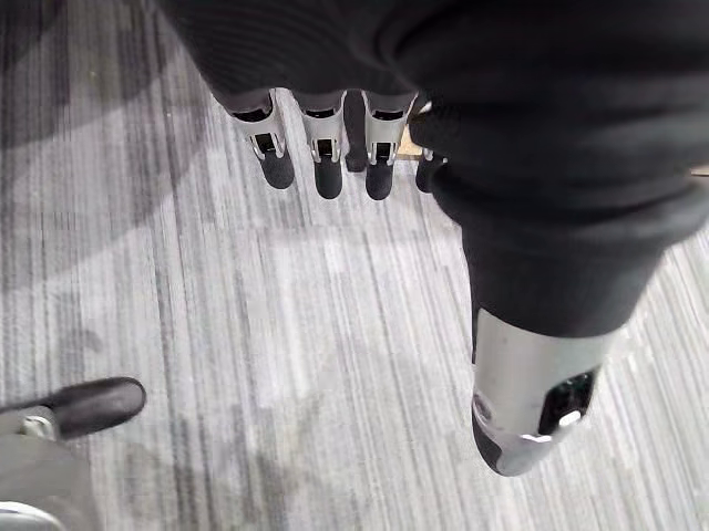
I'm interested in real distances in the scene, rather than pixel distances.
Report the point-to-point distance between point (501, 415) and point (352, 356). Around 55 centimetres.
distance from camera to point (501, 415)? 9 centimetres or so.
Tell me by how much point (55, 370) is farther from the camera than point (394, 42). By about 43 centimetres.
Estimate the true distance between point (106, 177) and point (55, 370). I get 32 centimetres.
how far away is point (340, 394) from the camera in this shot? About 60 centimetres from the camera.
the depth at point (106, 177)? Around 57 centimetres.
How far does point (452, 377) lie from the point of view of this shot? Around 67 centimetres.
